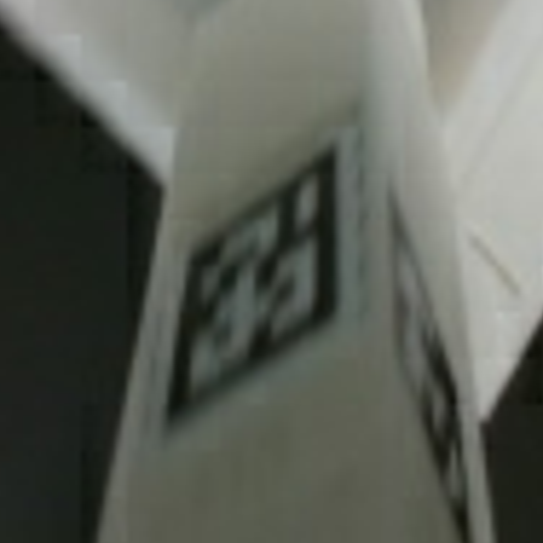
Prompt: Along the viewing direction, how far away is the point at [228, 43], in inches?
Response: I'd say 5 in.

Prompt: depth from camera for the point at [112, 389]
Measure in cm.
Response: Depth: 21 cm.

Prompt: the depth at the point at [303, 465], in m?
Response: 0.08 m from the camera.

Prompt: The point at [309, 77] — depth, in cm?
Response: Around 12 cm.

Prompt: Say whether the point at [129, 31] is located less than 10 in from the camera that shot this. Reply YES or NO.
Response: YES

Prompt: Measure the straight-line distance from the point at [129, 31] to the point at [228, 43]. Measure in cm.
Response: Estimated: 3 cm.

